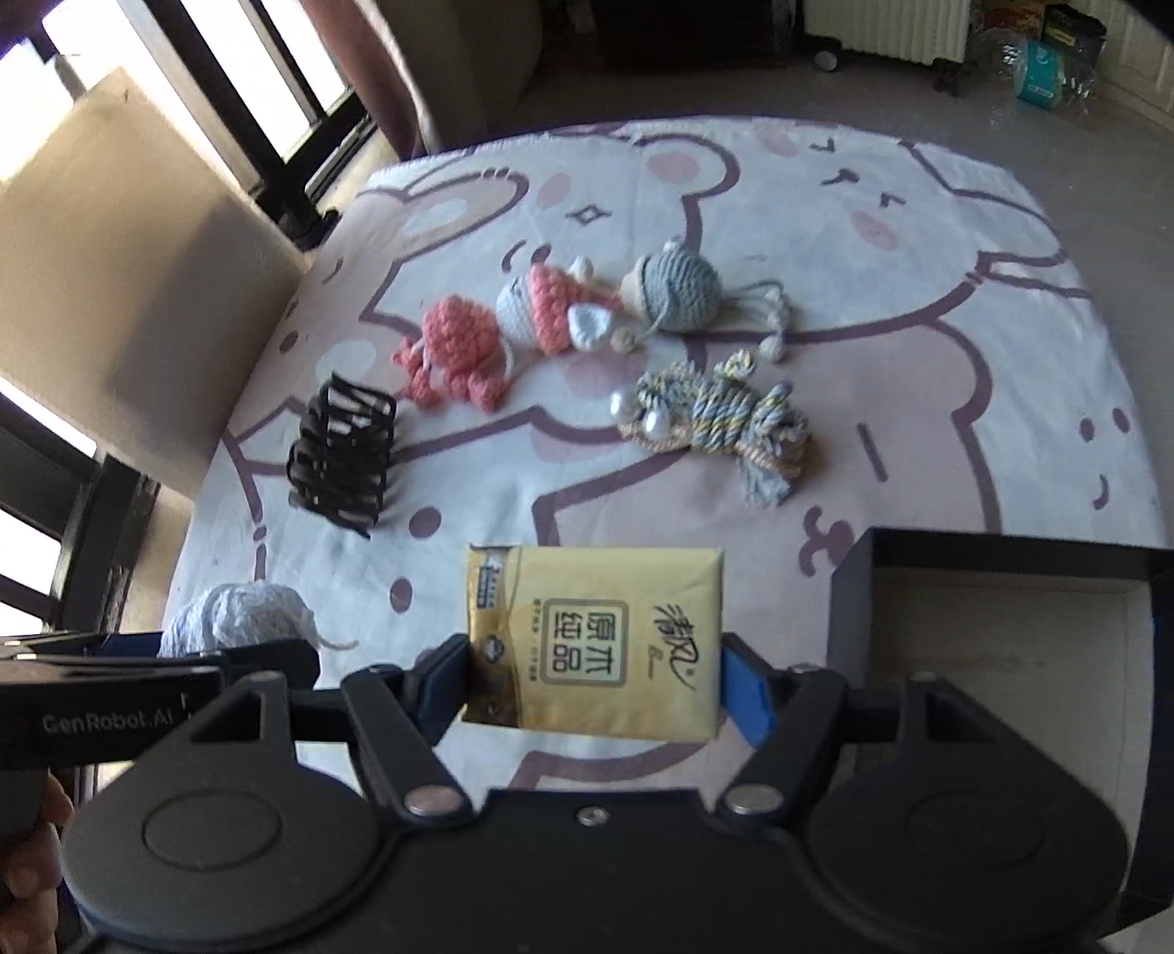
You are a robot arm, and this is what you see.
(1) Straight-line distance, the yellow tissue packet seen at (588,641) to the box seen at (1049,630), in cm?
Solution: 24.3
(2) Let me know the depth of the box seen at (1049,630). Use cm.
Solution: 19.9
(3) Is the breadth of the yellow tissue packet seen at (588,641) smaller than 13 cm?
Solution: Yes
